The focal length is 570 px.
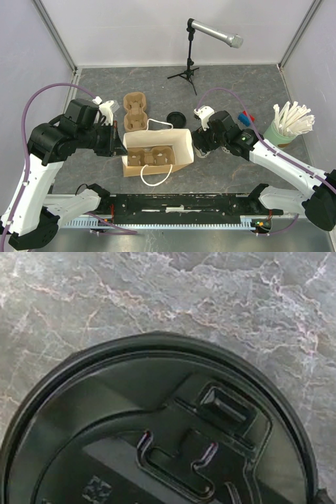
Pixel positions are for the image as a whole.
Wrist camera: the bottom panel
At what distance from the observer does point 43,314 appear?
26.1 centimetres

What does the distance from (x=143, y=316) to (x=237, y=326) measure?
43 mm

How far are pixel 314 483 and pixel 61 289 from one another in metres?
0.16

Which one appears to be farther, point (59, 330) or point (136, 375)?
point (59, 330)

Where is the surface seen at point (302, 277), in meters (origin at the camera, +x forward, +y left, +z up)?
(0.266, -0.061, 0.045)

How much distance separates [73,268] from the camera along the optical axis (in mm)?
261

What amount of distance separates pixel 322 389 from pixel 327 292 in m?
0.04

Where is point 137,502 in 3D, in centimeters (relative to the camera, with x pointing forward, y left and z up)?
(14.1, 0.8, -3.2)

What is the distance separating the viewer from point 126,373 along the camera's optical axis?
0.462ft

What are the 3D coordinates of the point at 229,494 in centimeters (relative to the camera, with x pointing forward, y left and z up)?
(14.2, -1.6, -3.0)

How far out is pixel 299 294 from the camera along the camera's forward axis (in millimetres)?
266

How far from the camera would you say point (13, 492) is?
5.58 inches

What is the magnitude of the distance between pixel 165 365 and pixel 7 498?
53mm

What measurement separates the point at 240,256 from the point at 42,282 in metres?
0.09

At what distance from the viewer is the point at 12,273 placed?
0.852 ft

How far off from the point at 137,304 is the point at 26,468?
0.445 ft

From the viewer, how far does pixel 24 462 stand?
0.14 m

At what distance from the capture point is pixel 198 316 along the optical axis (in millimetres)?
264

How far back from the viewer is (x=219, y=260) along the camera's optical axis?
0.26 meters
